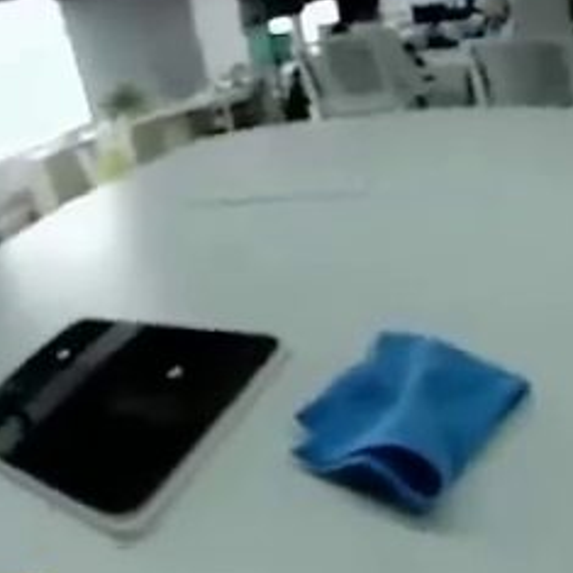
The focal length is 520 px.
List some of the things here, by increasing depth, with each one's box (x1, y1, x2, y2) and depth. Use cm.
blue cloth: [295, 332, 529, 514]; 21.0 cm
office chair: [297, 29, 419, 117]; 202.2 cm
green plant: [100, 83, 146, 119]; 381.0 cm
office chair: [39, 146, 93, 207]; 418.9 cm

